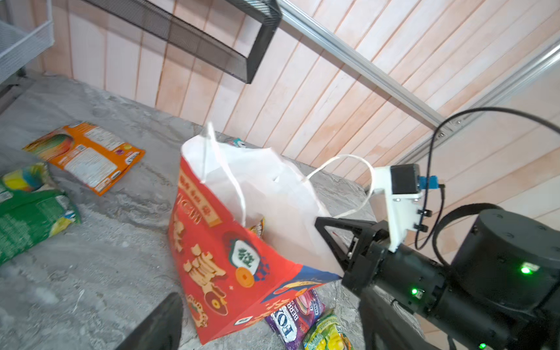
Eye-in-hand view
Depth of point (363,41) from the viewer?
Answer:
Roughly 58.1 cm.
Depth of the green pouch at (14,225) from the viewer?
Answer:
Roughly 30.5 cm.
Depth of the orange pouch at (85,156) from the viewer?
Answer:
Roughly 41.5 cm.
Depth of point (83,187) from the viewer?
Answer:
Roughly 41.2 cm.
Depth of point (183,196) from the viewer?
Answer:
Roughly 27.5 cm.
